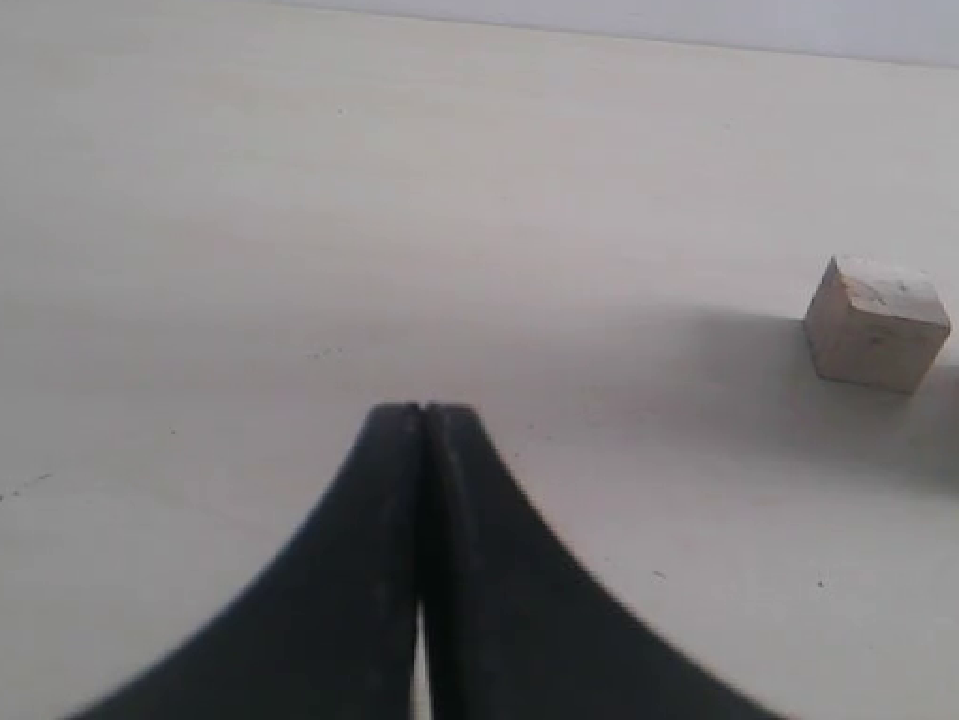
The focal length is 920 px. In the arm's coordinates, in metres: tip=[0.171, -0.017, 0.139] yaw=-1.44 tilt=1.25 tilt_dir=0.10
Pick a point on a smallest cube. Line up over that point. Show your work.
Smallest cube: at (875, 322)
Where the gripper would land: below the image
Offset right in the image ≈ 0.195 m
Offset up in the image ≈ 0.196 m
Image right, in the arm's axes = (cos(yaw), sin(yaw)) = (cos(-1.44), sin(-1.44)) = (0.130, -0.991)
Image up, in the arm's axes = (-sin(yaw), cos(yaw)) = (0.991, 0.130)
Move = offset right · image right + offset up · image up = 0.195 · (0.130, -0.991) + 0.196 · (0.991, 0.130) = (0.220, -0.168) m
Goal = tip + move = (0.171, -0.017) + (0.220, -0.168) = (0.391, -0.185) m
Length of the move = √(0.220² + (-0.168)²) = 0.277 m
Lined up before moving (within 0.02 m)? 0.277 ≥ 0.02, so no
